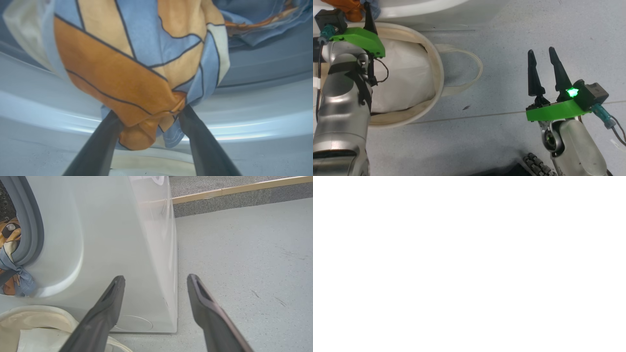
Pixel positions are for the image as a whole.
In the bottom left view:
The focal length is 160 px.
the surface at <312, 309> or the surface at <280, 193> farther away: The surface at <280, 193>
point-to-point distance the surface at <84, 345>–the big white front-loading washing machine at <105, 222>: 15 cm
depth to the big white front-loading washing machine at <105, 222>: 19 cm
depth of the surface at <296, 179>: 71 cm
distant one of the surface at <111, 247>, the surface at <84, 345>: The surface at <111, 247>
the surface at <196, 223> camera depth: 82 cm
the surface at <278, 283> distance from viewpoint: 51 cm
